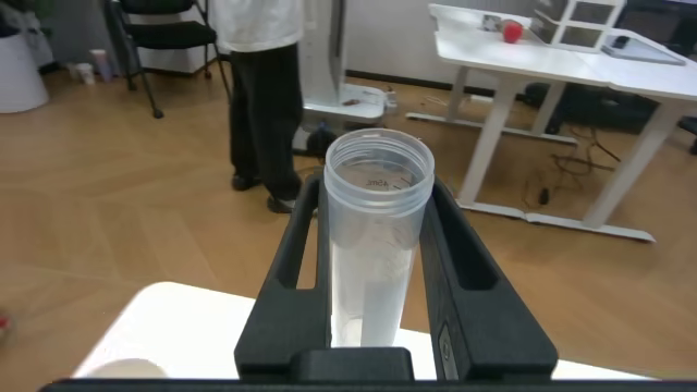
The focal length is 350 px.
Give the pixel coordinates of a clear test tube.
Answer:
[375,250]

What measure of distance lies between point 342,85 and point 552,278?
1.351 m

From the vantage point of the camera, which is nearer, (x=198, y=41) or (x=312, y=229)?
(x=312, y=229)

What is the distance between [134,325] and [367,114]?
5.200 ft

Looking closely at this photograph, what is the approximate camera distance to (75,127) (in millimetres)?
2000

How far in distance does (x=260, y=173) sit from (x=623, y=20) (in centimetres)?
267.7

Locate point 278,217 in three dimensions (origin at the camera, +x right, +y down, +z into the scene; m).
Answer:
(-0.284, 0.099, 1.556)

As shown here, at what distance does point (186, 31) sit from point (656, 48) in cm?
254.8

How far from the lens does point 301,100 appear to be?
4.205ft

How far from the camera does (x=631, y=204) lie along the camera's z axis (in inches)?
74.08

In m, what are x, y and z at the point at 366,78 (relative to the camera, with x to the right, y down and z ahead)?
(0.210, -1.021, 3.099)

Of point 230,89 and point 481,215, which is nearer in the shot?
point 481,215

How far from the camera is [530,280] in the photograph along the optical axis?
4.577ft

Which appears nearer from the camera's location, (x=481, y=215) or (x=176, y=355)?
(x=176, y=355)

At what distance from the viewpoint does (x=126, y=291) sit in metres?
1.188

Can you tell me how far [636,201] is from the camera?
190.5 centimetres

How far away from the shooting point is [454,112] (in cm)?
241.6

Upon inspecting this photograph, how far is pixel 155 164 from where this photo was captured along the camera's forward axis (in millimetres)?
1789
